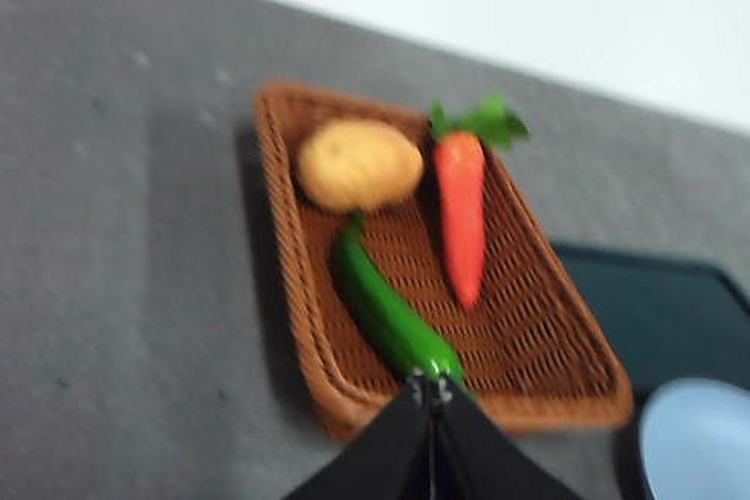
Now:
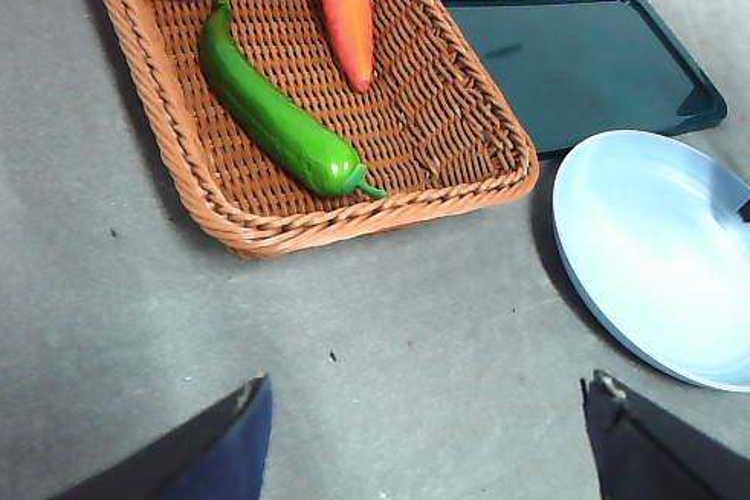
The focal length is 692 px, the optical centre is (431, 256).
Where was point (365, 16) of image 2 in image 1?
[479, 246]
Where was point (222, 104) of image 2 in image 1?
[342, 299]
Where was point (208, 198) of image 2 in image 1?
[324, 368]
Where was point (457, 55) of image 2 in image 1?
[559, 289]
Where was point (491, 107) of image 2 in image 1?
[587, 336]
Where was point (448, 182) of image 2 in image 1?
[539, 397]
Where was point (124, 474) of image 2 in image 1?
on the gripper
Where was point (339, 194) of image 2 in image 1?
hidden
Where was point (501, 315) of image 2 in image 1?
out of view
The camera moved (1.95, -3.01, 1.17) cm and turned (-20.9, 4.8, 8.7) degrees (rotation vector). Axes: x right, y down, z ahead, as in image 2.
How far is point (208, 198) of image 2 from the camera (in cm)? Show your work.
Same point in image 1: (324, 368)
Lens distortion: small
Without the rotation = (324, 368) rotated by (20.9, -4.8, -8.7) degrees = (262, 133)
Disparity in y = 133 - 198 = -65 px
Pixels from centre = 133 - 256 = -123 px
Depth = (focal length * move down - pixels from centre * move ahead) / disparity = (692 * (-3.01) - (-123) * 1.17) / (-65) = (-2082.92 - (-143.91)) / (-65) = -1939.01 / (-65) = 29.8 cm
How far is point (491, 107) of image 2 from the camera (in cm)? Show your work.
Same point in image 1: (587, 336)
Lens distortion: small
Without the rotation = (587, 336) rotated by (20.9, -4.8, -8.7) degrees = (521, 60)
Disparity in y = 60 - 107 = -47 px
Pixels from centre = 60 - 256 = -196 px
Depth = (focal length * move down - pixels from centre * move ahead) / disparity = (692 * (-3.01) - (-196) * 1.17) / (-47) = (-2082.92 - (-229.32)) / (-47) = -1853.6 / (-47) = 39.4 cm
